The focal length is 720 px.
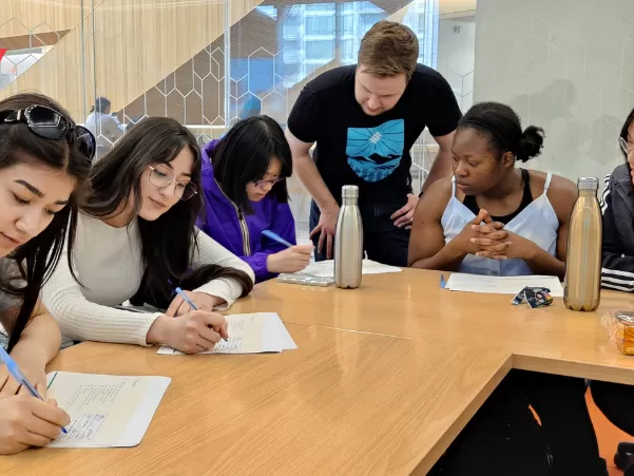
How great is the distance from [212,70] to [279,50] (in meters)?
0.48

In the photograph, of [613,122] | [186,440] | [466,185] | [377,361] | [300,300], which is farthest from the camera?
[613,122]

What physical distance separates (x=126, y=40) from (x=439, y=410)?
4.12 meters

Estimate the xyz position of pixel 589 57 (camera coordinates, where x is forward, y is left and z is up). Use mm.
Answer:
(3447, -1299, 861)

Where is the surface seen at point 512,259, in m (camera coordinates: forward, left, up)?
(2.24, -0.60, -0.07)

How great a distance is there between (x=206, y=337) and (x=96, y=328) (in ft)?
0.79

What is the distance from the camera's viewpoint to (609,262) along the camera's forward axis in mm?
1962

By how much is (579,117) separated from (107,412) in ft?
10.0

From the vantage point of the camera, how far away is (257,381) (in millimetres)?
1174

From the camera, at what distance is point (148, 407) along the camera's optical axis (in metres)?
1.04

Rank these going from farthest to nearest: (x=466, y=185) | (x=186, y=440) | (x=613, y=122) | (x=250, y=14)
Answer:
(x=250, y=14) > (x=613, y=122) > (x=466, y=185) > (x=186, y=440)

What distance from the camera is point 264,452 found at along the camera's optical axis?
35.5 inches

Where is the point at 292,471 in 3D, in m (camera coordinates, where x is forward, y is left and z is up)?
(0.85, 0.03, -0.27)

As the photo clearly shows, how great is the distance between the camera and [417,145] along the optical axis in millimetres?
3745

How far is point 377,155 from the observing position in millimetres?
2733

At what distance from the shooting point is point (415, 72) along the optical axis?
8.95 ft

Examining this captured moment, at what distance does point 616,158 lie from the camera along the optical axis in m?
3.47

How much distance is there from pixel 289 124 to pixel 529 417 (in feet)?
5.44

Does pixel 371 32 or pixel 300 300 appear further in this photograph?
pixel 371 32

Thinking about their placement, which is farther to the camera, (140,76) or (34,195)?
(140,76)

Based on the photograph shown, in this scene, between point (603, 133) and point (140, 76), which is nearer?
point (603, 133)

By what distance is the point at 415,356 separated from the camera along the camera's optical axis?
1.33m

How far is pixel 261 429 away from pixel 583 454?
0.88m
